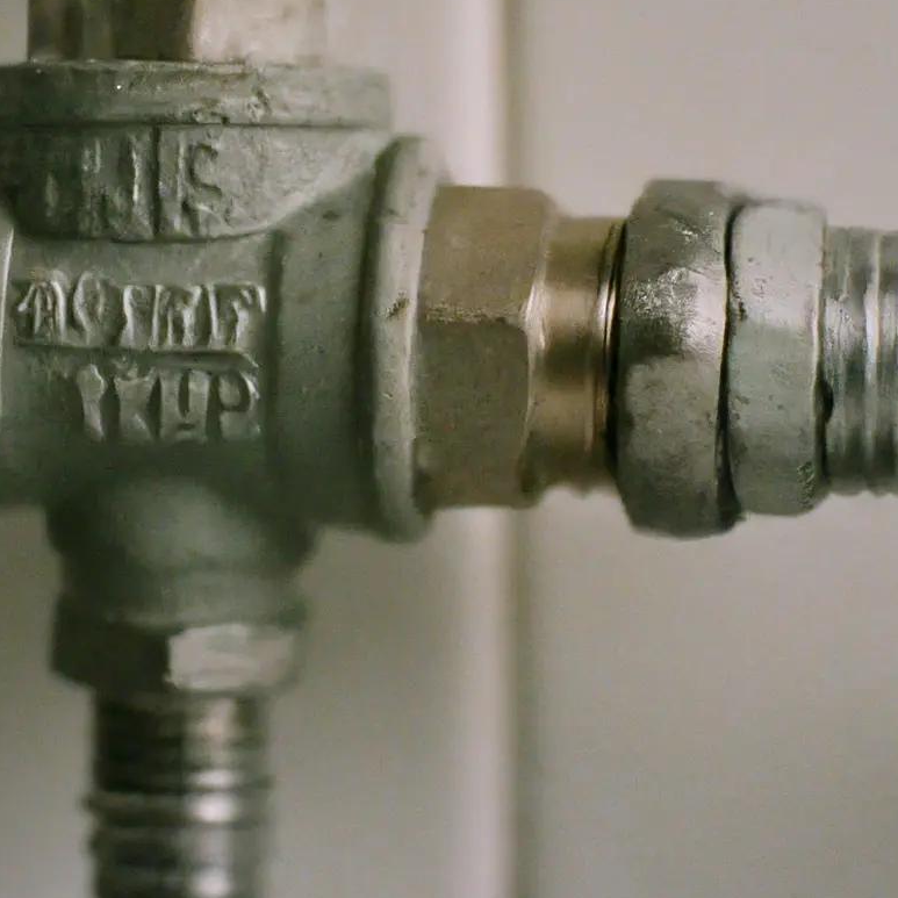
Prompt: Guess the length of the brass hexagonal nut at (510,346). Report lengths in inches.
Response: Maybe 1.0 inches.

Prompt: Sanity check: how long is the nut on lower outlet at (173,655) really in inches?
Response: About 0.8 inches.

